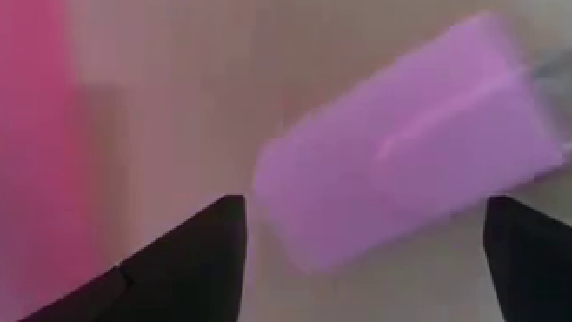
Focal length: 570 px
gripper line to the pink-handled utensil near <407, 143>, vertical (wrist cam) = Up: 14 mm
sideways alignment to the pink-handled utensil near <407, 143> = Right: 8 mm
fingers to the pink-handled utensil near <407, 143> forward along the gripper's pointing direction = 6 mm
